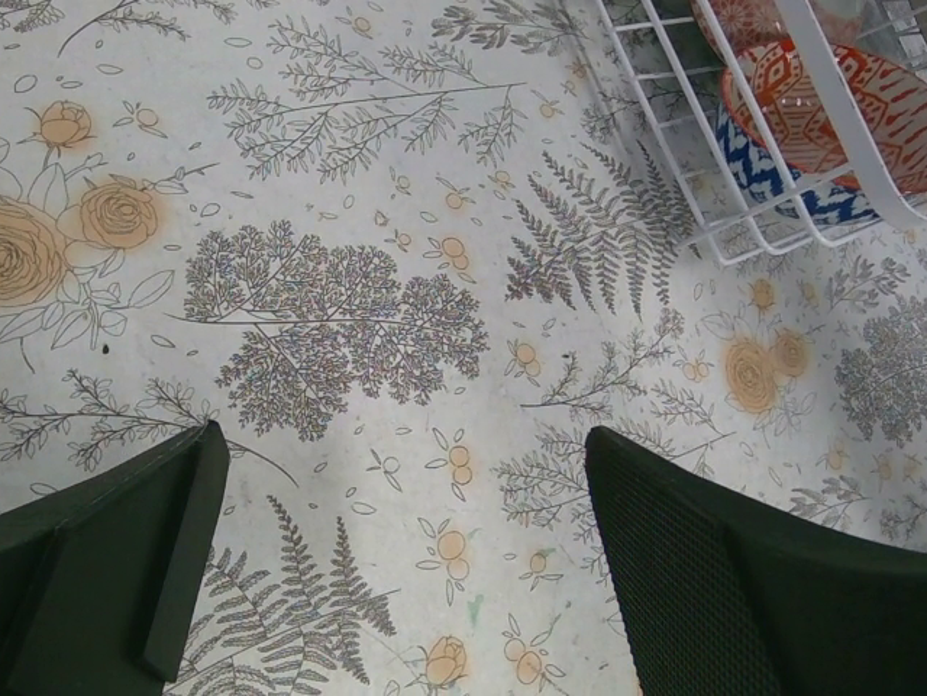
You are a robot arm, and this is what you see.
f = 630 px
L/R of the red-patterned bowl @ [904, 121] w.r.t. gripper:
right
the blue-patterned bowl @ [766, 171] offset from the jaw tips along pointing direction:
18.5cm
distance from fingertips to the cloth @ [404, 432]:
11.0cm
